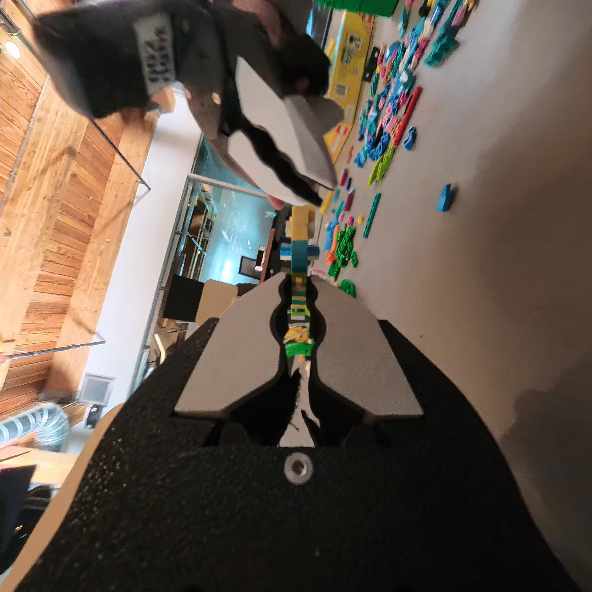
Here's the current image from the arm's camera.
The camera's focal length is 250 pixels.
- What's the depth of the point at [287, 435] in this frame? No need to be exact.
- It's roughly 45 centimetres from the lens.
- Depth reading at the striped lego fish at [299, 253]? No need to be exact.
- Estimated at 12 centimetres.
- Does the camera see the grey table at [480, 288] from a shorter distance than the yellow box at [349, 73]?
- yes
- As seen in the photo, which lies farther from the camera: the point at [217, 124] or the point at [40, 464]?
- It would be the point at [40, 464].
